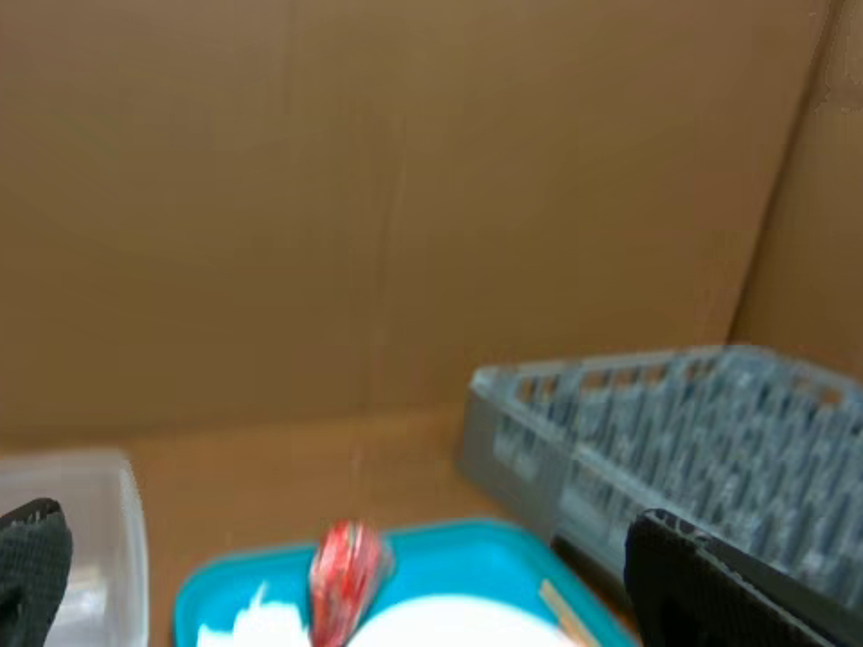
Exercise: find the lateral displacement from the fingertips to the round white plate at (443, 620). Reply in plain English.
It's 6.5 cm right.
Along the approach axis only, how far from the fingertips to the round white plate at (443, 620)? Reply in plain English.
About 20.5 cm along the axis.
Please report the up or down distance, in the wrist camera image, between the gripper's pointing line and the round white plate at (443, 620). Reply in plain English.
A correction of 29.4 cm down.
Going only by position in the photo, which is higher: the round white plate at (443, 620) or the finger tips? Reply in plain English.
In the photo, the finger tips appear higher than the round white plate at (443, 620).
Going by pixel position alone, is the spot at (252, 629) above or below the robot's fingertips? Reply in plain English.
The spot at (252, 629) appears below the robot's fingertips in the picture.
